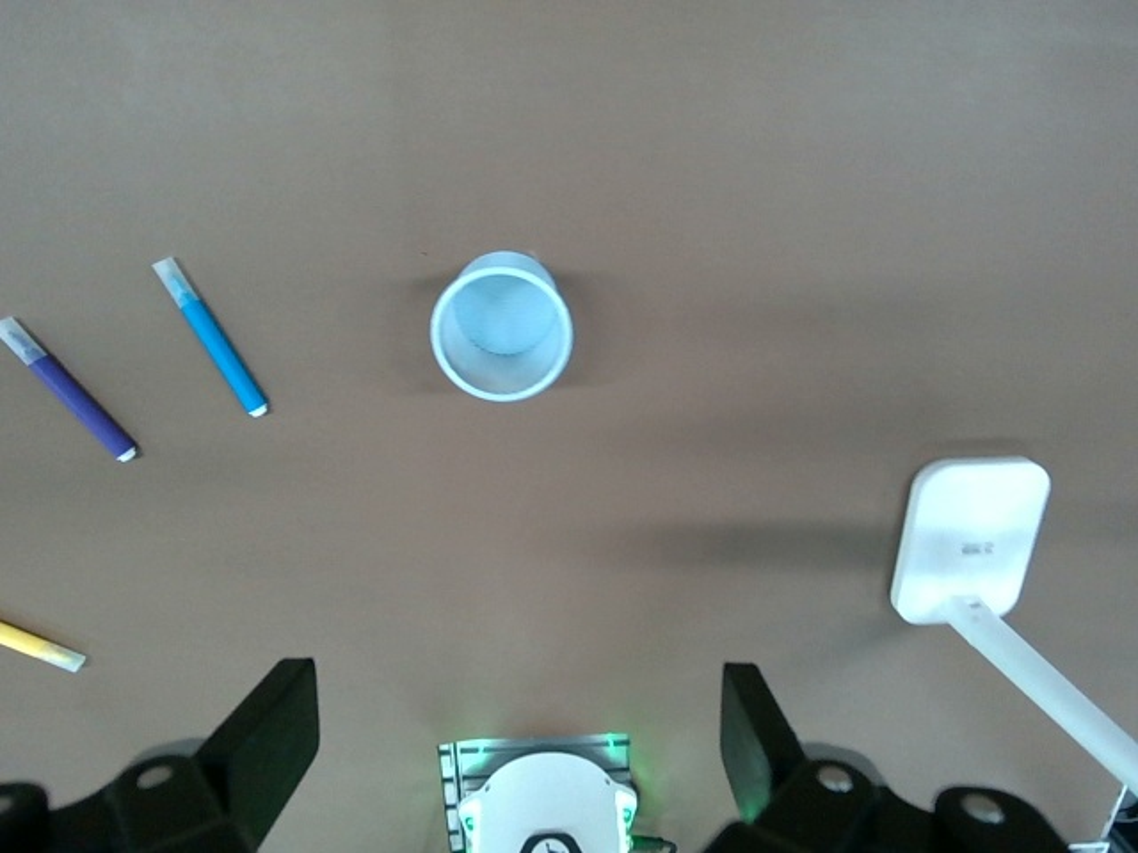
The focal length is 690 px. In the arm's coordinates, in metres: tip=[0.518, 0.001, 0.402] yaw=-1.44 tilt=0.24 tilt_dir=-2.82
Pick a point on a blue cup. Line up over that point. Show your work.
Blue cup: pixel (502, 326)
Where the gripper would land: (529, 329)
Offset right in the image ≈ -0.021 m
Offset up in the image ≈ 0.004 m
Image right, in the arm's axes = (cos(yaw), sin(yaw)) = (cos(-1.44), sin(-1.44)) = (0.130, -0.991)
Image up, in the arm's axes = (-sin(yaw), cos(yaw)) = (0.991, 0.130)
Move = offset right · image right + offset up · image up = -0.021 · (0.130, -0.991) + 0.004 · (0.991, 0.130) = (0.001, 0.021) m
Target = tip + move = (0.518, 0.001) + (0.001, 0.021) = (0.519, 0.022) m
Length of the move = √(0.001² + 0.021²) = 0.021 m
Lined up to begin with (within 0.02 m)? 0.021 ≥ 0.02, so no
